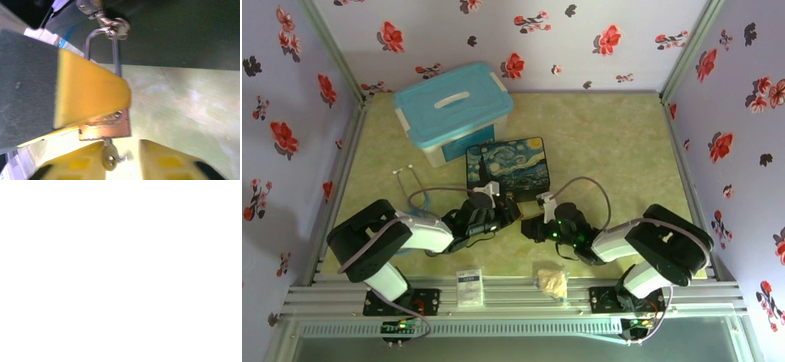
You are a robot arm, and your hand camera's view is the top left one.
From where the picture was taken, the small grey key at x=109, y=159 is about 8.1cm away.
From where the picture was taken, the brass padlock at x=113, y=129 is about 8.0cm away.
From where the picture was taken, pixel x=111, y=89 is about 7.3cm away.
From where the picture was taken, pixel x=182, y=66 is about 13.1cm away.
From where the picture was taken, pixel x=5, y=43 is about 6.6cm away.
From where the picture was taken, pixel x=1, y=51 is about 6.6cm away.
